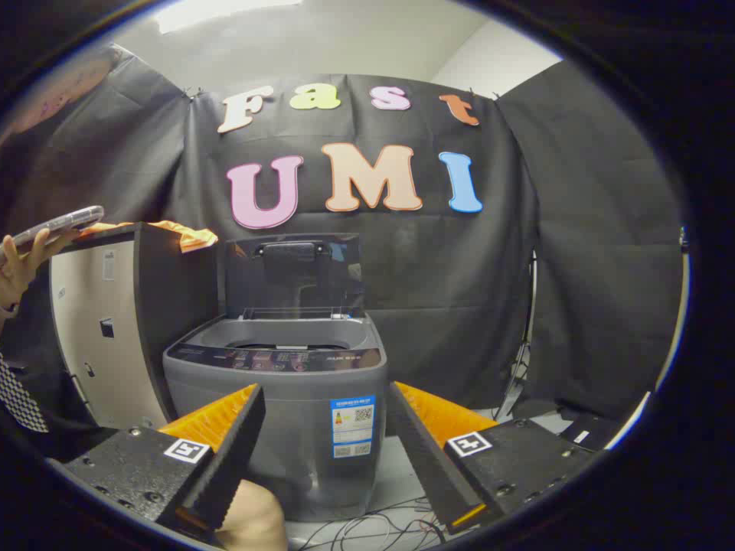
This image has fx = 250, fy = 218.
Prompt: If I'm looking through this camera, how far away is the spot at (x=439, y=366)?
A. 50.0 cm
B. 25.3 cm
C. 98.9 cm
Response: C. 98.9 cm

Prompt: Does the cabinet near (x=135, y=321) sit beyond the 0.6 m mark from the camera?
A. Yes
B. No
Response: B. No

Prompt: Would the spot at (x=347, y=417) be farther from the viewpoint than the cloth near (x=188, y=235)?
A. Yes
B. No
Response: B. No

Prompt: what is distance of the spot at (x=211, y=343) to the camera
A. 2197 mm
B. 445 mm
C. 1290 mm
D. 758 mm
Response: B. 445 mm

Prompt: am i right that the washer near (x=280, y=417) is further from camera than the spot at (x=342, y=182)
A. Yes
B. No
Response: B. No

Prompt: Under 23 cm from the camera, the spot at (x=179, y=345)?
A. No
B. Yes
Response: A. No

